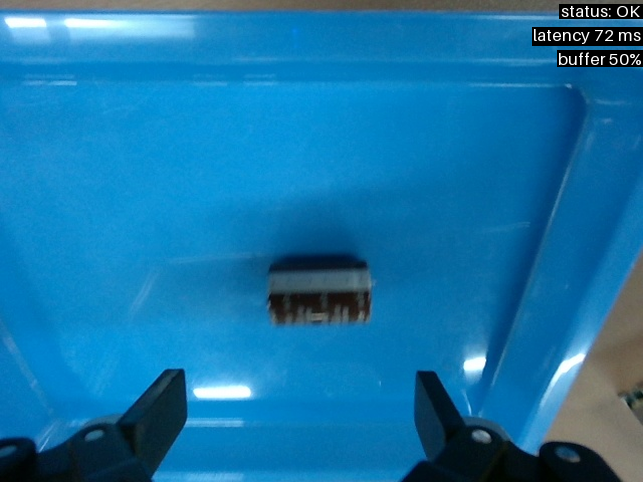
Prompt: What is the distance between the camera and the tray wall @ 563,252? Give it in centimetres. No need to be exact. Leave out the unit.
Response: 18

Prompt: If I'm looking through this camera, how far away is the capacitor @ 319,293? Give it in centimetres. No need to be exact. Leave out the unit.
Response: 18

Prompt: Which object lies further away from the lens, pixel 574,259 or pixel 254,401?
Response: pixel 254,401

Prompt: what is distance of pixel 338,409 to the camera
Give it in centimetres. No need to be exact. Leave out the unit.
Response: 26

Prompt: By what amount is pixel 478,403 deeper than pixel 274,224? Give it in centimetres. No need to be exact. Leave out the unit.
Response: 7

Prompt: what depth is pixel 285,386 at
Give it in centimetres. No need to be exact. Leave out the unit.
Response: 24

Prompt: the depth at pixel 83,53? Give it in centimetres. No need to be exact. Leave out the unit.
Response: 12

